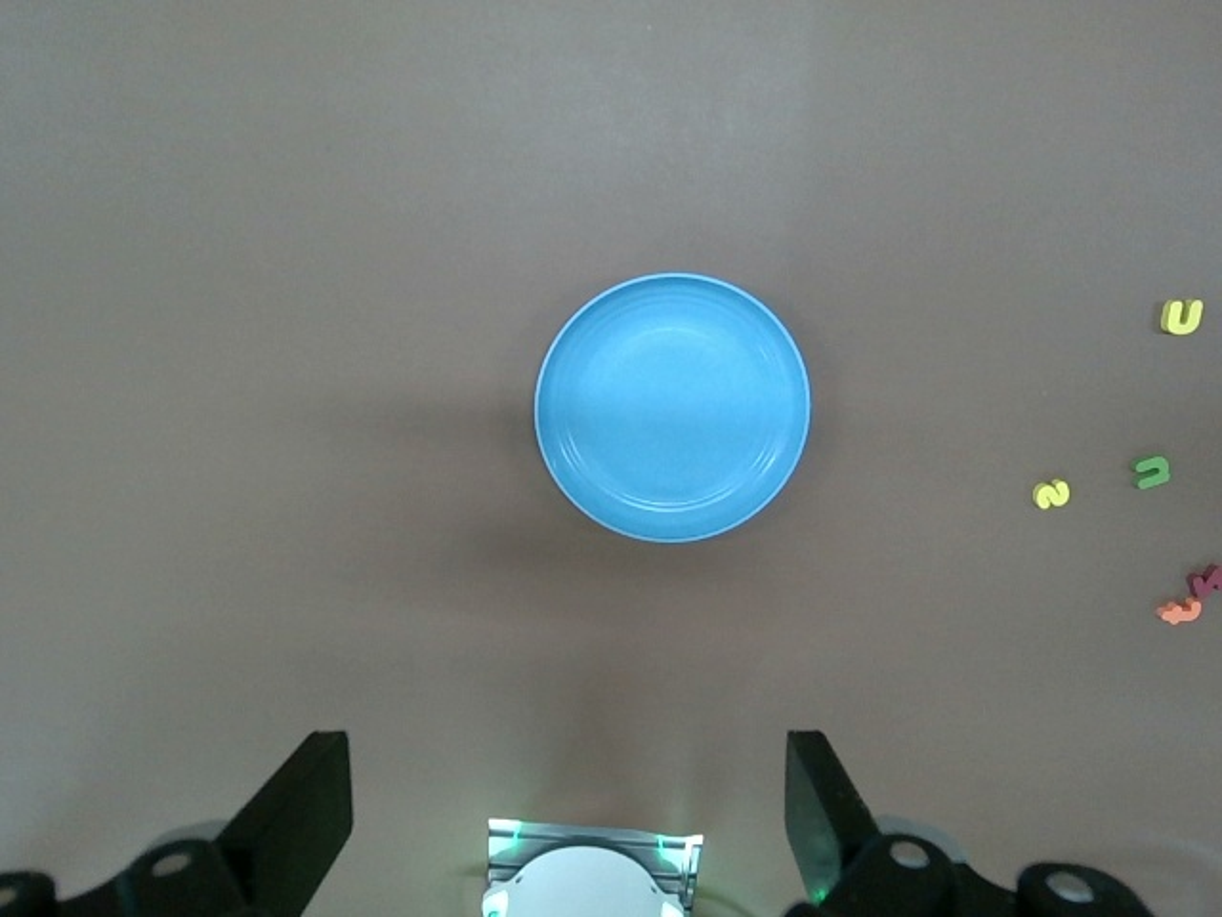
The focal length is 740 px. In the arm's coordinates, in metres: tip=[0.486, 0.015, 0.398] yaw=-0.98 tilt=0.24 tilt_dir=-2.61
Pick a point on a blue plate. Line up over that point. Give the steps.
Blue plate: at (673, 396)
Spot straight below the gripper: (609, 377)
Offset right in the image ~ 0.047 m
Offset up in the image ~ -0.015 m
Image right, in the arm's axes = (cos(yaw), sin(yaw)) = (cos(-0.98), sin(-0.98)) = (0.557, -0.830)
Image up, in the arm's axes = (-sin(yaw), cos(yaw)) = (0.830, 0.557)
Move = offset right * image right + offset up * image up = 0.047 * (0.557, -0.830) + (-0.015) * (0.830, 0.557) = (0.014, -0.047) m
Target = tip + move = (0.486, 0.015) + (0.014, -0.047) = (0.500, -0.032) m
Length of the move = sqrt(0.014**2 + (-0.047)**2) = 0.049 m
Lined up to begin with (within 0.02 m)? 0.049 >= 0.02, so no
